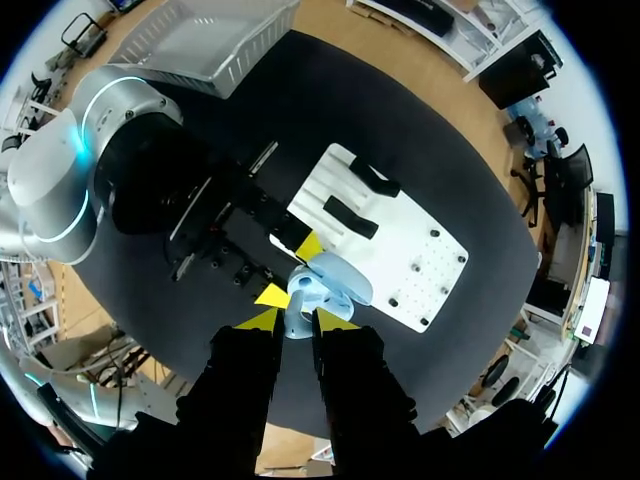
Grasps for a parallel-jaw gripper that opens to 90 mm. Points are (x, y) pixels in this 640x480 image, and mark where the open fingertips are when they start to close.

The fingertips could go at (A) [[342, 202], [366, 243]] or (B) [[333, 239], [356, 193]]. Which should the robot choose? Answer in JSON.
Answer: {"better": "B", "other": "slips"}

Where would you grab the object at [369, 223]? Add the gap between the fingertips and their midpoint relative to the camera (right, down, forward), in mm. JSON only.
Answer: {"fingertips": [[337, 231], [355, 204]], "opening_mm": 43, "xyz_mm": [51, -20, 265]}

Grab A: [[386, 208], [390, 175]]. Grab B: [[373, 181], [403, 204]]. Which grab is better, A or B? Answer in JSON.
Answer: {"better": "A", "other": "slips"}

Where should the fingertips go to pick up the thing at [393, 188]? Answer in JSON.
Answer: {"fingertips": [[362, 192], [377, 168]]}

